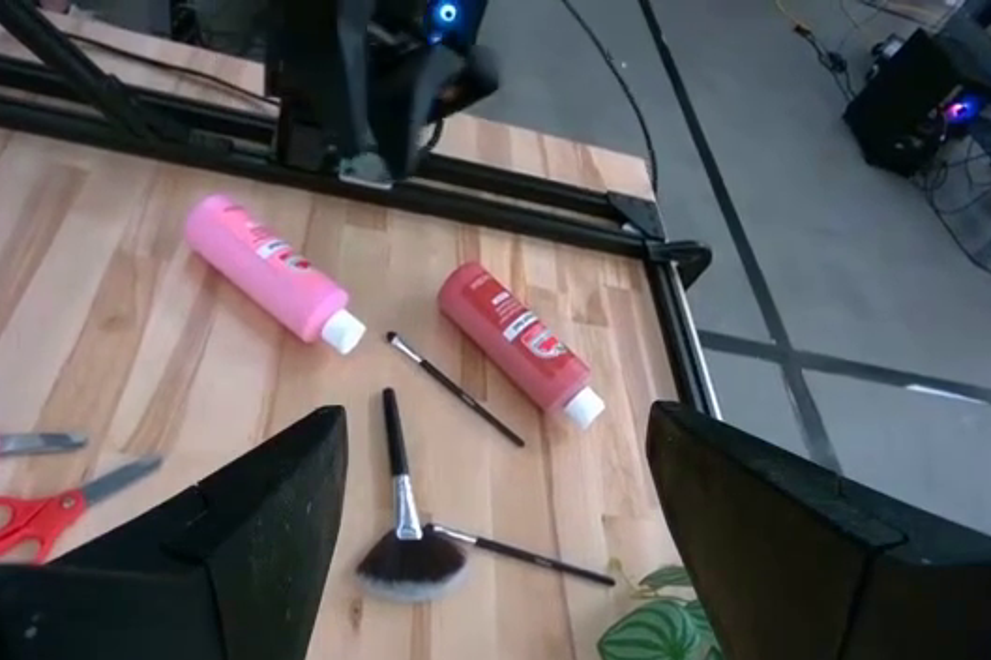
<question>The white cap seen at (341, 330) lands on which side, right or left, if the image is flipped side-to-side?</question>
<answer>right</answer>
<question>To find the plant in a copy of this photo flipped top-to-bottom, should you look on the left or right?</question>
<answer>right</answer>
<question>Excluding the object nearer the left edge of the view, which one remains, the plant or the red bottle seen at (491, 317)?</question>
<answer>the plant</answer>
<question>Listing them left to right as the camera sees them, which should I name first, the red bottle seen at (491, 317) or the white cap seen at (341, 330)?</question>
<answer>the white cap</answer>
